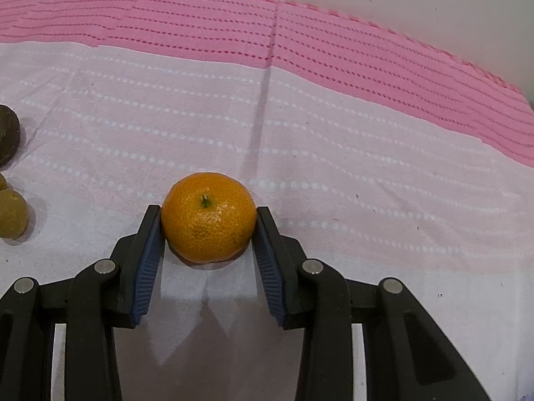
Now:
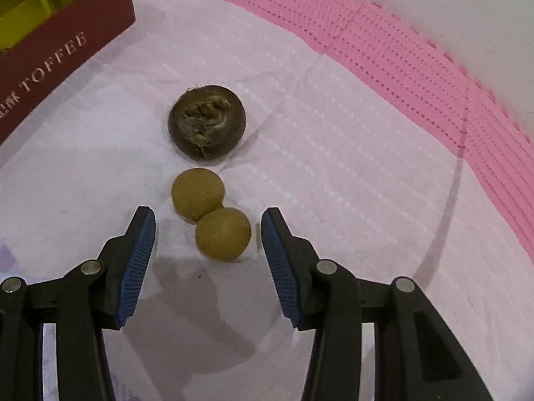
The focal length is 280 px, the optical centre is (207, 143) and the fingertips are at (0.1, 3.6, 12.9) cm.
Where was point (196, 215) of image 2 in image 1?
out of view
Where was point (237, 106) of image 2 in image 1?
[5, 114]
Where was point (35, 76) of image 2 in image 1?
out of view
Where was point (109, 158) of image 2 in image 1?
out of view
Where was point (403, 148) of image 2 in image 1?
[191, 85]
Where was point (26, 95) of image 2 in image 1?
out of view
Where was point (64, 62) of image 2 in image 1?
out of view
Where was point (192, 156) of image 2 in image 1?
out of view
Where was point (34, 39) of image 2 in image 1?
out of view
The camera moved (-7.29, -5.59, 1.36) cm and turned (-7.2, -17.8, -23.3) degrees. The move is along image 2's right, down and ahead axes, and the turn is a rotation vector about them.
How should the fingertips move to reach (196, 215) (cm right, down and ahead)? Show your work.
Match in image 1: out of view, so can't triangulate
Depth by eye ≈ 12.6 cm
Right of the camera ≈ -0.5 cm
Down from the camera ≈ 3.4 cm
Offset = (right, down, depth) − fingertips = (-0.5, 3.4, 12.6) − (0.1, 3.6, 12.9) = (-0.6, -0.2, -0.3) cm
Would the fingertips close on that exact spot? yes
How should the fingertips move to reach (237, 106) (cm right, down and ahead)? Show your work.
Match in image 1: (5, 114)
Lens distortion: too large to triangulate
Depth by eye ≈ 14.6 cm
Right of the camera = (x − centre x) × depth / focal length = (237 − 207) × 14.6 / 280 = 1.6 cm
Down from the camera = (y − centre y) × depth / focal length = (106 − 143) × 14.6 / 280 = -1.9 cm
Offset = (right, down, depth) − fingertips = (1.6, -1.9, 14.6) − (0.1, 3.6, 12.9) = (1.5, -5.5, 1.7) cm
Would the fingertips close on that exact spot? no
